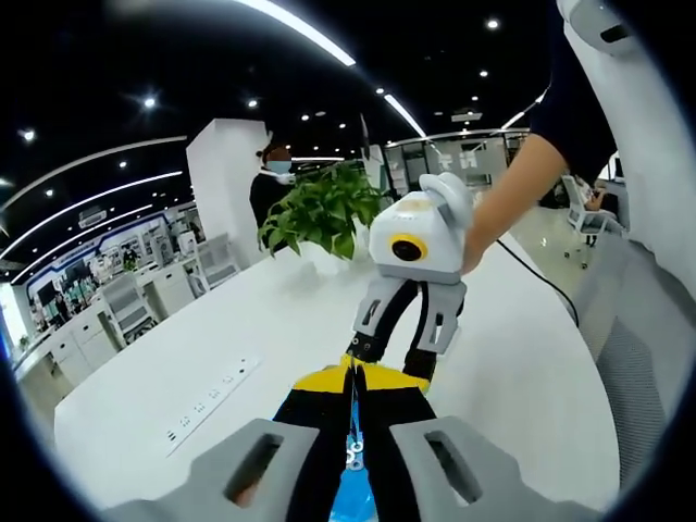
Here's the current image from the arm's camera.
Range to pixel column 186, row 252, in m? Leave out the unit. Answer: 2.54
Depth-wise, which is further back, pixel column 411, row 202 or pixel column 300, row 207? Answer: pixel column 300, row 207
Would you say pixel column 458, row 113 sits under 10 m away from the camera? (Y/N) Answer: Y.
the depth at pixel column 500, row 141, in m? Leave out the unit. Answer: 4.36
Pixel column 169, row 170 — depth, in m? Leave out the unit. Answer: 3.40
